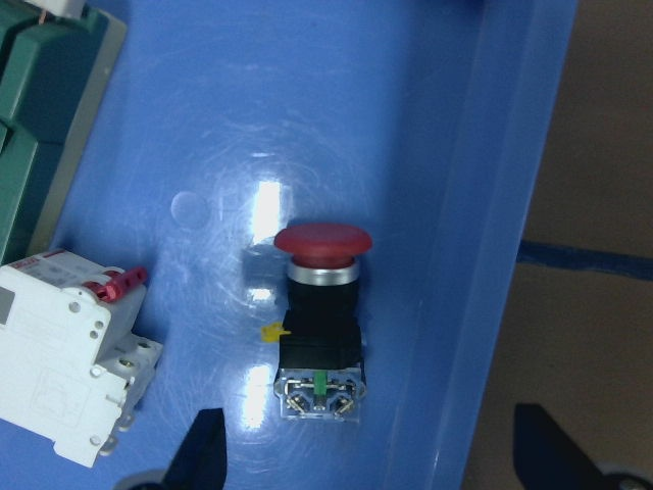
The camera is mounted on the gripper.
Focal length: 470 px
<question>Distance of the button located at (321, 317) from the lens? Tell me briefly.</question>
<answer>Looking through the camera, the button located at (321, 317) is about 176 millimetres away.</answer>
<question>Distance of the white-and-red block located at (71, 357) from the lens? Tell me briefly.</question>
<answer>Looking through the camera, the white-and-red block located at (71, 357) is about 172 millimetres away.</answer>
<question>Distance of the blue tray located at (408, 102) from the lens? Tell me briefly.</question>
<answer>Looking through the camera, the blue tray located at (408, 102) is about 185 millimetres away.</answer>
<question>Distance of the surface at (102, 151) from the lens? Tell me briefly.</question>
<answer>Looking through the camera, the surface at (102, 151) is about 191 millimetres away.</answer>
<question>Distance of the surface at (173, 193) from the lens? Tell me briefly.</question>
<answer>Looking through the camera, the surface at (173, 193) is about 194 millimetres away.</answer>
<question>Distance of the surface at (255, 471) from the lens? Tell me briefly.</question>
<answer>Looking through the camera, the surface at (255, 471) is about 218 millimetres away.</answer>
